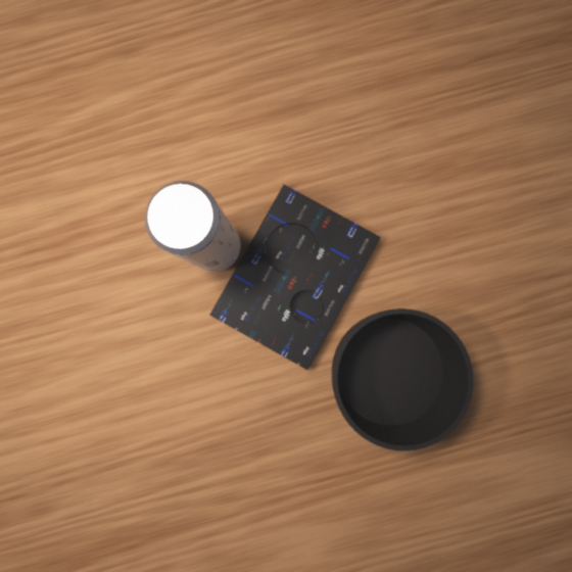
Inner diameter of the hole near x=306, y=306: 1.3 inches
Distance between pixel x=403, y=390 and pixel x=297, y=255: 6.7 inches
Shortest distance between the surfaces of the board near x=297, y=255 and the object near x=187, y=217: 0.2 inches
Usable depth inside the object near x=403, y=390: 1.8 inches
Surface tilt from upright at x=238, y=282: 90 degrees
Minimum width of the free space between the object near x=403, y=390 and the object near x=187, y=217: 5.0 inches
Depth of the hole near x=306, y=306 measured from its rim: 0.3 inches
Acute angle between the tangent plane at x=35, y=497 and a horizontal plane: 0 degrees
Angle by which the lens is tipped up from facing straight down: 4 degrees
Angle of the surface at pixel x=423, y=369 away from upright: 90 degrees
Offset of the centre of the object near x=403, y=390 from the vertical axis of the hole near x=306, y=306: 4.1 inches
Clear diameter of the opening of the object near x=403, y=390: 4.5 inches
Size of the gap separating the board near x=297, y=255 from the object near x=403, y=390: 0.5 inches
